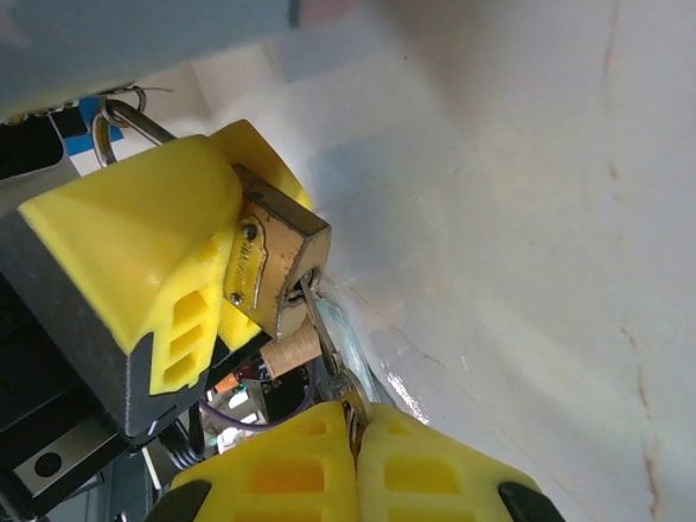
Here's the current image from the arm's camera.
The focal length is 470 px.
Which of the two, pixel (x=576, y=365) or pixel (x=528, y=18), is further from the camera? pixel (x=576, y=365)
Tell me how far into the scene pixel (x=329, y=108) sits, measured from the camera. Answer in cm. Leave out the unit. 15.4
Pixel (x=378, y=487) vs pixel (x=378, y=384), which is nearer the lens? pixel (x=378, y=487)
Which has the larger distance to the camera, pixel (x=72, y=299) or pixel (x=2, y=177)? pixel (x=2, y=177)
Quick check: how far is pixel (x=576, y=365) from pixel (x=378, y=487), in cm? Leave out the unit. 4.2
